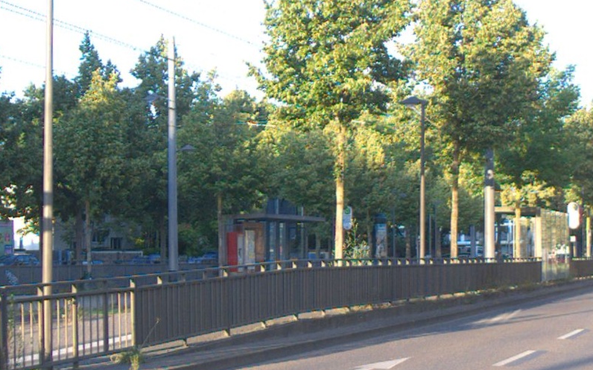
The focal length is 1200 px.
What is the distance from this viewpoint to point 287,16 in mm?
23482

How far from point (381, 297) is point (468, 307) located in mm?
6046

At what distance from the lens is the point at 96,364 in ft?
46.8

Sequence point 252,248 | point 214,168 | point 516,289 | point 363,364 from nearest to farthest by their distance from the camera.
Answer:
point 363,364
point 516,289
point 214,168
point 252,248

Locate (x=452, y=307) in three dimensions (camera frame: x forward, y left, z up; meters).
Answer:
(29.76, -3.84, -2.88)

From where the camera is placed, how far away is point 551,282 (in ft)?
150

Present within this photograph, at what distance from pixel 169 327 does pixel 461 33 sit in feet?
65.2

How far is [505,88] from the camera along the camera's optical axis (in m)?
32.7

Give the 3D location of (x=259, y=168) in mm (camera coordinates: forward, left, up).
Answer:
(46090, 1406, 596)

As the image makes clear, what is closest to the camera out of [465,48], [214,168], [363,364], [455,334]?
[363,364]

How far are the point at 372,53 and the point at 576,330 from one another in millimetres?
6786

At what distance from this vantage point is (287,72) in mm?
23469

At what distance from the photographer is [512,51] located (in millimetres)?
33271

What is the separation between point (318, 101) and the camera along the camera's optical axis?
23.7m

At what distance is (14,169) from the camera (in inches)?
2036

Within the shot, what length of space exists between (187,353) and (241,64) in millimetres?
9613

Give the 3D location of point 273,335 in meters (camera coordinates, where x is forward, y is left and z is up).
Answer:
(18.40, 0.36, -2.20)

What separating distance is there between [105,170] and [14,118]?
26048 mm

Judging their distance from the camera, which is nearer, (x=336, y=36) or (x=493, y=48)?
(x=336, y=36)

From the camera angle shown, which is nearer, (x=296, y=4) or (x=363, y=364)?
(x=363, y=364)

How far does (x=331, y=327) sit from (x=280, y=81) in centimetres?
599

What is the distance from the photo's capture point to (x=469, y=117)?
32.7m

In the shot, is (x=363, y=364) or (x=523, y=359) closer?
(x=363, y=364)
